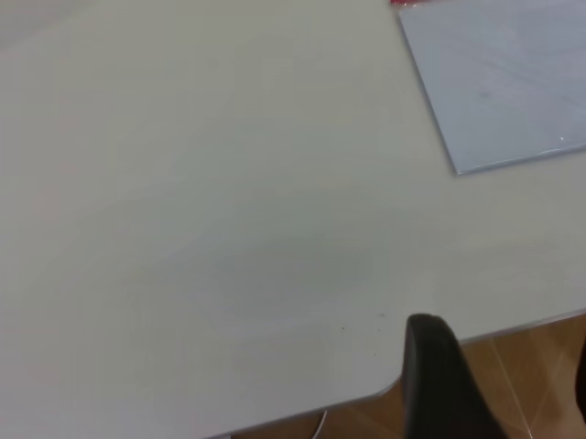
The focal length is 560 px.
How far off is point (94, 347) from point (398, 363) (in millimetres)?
256

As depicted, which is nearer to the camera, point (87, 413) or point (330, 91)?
point (87, 413)

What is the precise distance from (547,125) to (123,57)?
0.45 meters

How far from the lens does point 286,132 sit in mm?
563

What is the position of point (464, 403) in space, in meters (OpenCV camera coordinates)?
(0.026, 0.028, 0.089)

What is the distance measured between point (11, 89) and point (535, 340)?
1192mm

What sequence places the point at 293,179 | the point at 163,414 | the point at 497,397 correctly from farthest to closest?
1. the point at 497,397
2. the point at 293,179
3. the point at 163,414

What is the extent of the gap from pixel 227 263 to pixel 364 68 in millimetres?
255

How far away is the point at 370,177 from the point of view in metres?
0.54

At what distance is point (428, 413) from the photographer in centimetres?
8.6

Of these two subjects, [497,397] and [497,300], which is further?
[497,397]

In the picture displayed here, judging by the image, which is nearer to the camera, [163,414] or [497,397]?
[163,414]

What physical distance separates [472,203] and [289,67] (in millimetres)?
239

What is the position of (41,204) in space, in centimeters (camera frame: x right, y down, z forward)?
(-24.7, -2.1, 54.2)

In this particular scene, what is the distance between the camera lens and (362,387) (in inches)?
17.86

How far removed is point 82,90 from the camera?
60.0 cm

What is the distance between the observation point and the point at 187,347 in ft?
1.56

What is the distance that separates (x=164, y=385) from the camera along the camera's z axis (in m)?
0.46

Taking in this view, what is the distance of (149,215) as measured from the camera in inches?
20.91

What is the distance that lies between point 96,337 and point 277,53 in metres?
0.34

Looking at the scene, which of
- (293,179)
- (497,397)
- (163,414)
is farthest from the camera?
(497,397)

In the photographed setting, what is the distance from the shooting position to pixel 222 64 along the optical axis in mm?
604

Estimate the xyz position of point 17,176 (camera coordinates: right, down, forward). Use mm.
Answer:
(-277, -49, 557)
